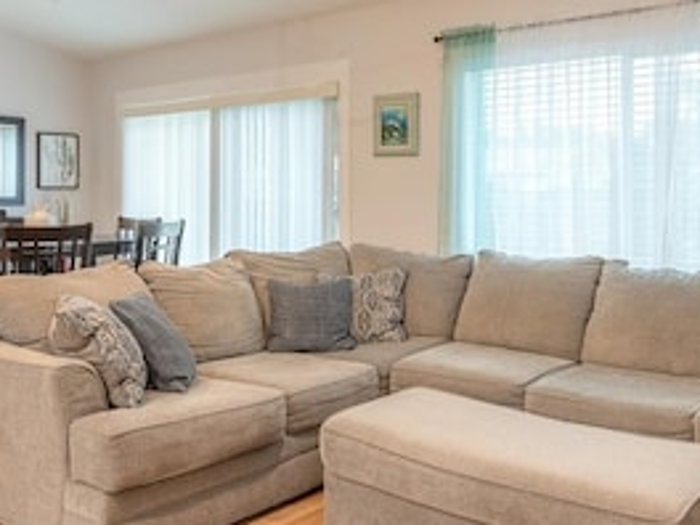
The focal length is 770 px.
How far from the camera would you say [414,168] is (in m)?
4.65

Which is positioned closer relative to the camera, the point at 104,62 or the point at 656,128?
the point at 656,128

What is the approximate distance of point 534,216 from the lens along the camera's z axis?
418cm

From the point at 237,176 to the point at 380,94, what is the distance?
4.62ft

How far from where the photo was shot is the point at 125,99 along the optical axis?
6.41m

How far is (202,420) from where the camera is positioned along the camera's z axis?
2.60m

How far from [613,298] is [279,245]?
255 centimetres

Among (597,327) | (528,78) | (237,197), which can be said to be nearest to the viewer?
(597,327)

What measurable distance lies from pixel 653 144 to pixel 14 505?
124 inches

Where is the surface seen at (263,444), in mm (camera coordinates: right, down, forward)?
(-318, 646, 2855)

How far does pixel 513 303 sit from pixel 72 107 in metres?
4.63

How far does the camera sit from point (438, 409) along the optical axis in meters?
2.67

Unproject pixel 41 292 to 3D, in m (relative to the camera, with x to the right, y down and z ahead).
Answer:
(-1.18, 0.11, 2.90)

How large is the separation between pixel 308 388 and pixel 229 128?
9.94 ft

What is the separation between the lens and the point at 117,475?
2.37 m

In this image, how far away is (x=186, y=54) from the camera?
19.2 ft

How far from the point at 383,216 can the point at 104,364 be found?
2.55 meters

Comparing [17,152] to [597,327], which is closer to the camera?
[597,327]

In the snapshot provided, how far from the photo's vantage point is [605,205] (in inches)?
155

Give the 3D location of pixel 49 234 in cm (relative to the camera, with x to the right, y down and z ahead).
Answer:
(-155, -15, 389)

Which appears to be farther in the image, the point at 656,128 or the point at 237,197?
the point at 237,197

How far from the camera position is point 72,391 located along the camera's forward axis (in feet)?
8.14

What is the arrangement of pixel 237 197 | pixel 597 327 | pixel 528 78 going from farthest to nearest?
1. pixel 237 197
2. pixel 528 78
3. pixel 597 327
